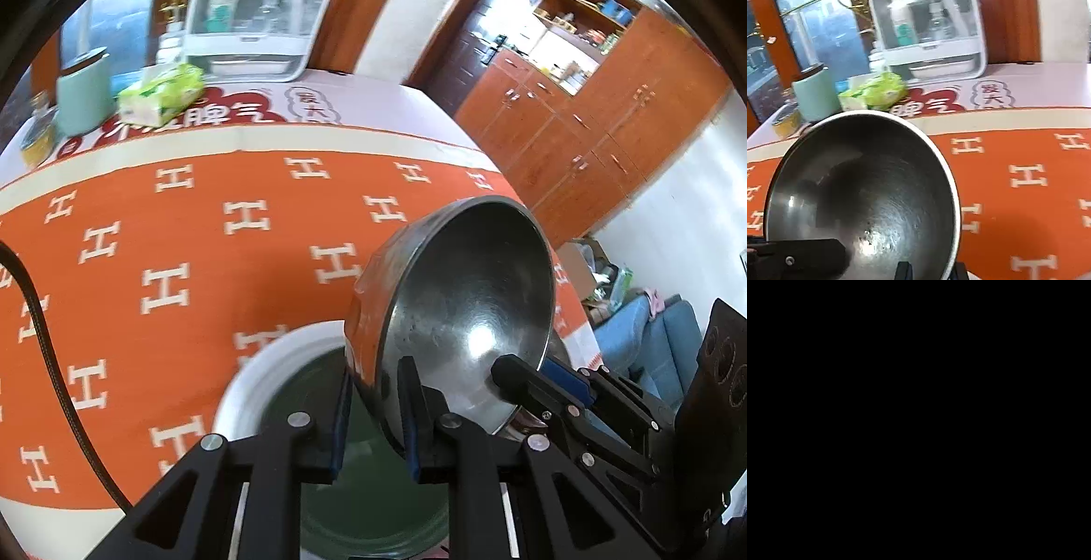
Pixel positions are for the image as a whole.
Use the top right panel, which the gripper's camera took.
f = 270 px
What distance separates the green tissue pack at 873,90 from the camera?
About 58.8 cm
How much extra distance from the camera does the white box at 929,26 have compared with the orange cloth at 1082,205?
About 36.8 cm
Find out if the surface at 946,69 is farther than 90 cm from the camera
No
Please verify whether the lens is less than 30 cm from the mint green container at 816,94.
No
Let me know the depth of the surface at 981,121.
About 47.7 cm
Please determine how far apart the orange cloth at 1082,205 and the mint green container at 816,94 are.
About 60.8 cm
